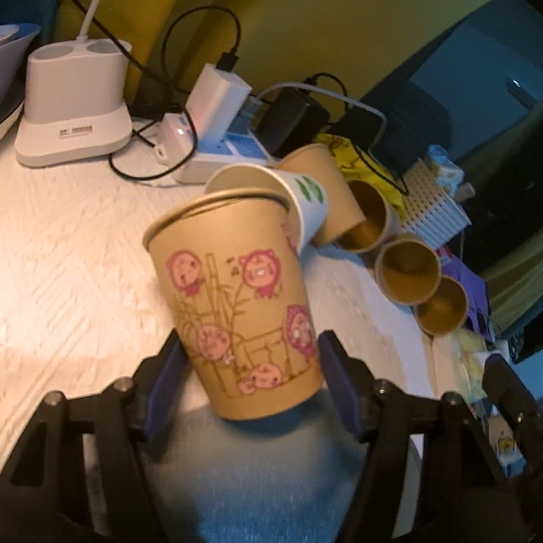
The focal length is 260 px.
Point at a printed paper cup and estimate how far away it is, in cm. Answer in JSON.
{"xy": [226, 263], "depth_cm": 8.9}
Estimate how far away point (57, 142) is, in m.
0.132
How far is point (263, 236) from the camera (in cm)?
9.3
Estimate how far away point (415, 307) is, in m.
0.271
